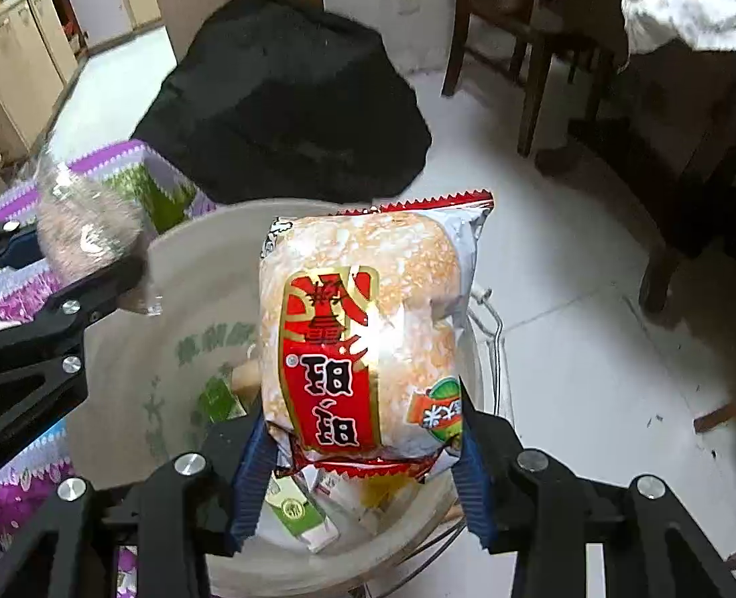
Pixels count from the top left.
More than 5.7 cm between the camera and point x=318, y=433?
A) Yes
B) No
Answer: A)
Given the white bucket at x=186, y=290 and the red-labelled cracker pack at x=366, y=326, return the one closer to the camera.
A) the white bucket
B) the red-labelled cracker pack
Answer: B)
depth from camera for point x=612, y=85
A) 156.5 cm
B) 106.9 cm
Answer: B)
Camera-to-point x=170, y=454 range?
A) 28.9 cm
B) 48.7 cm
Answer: A)
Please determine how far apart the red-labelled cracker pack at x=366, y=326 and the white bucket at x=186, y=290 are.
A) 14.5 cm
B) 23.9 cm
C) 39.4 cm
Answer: B)
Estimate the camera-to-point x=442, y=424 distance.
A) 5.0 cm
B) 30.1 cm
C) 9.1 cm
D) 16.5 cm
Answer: C)
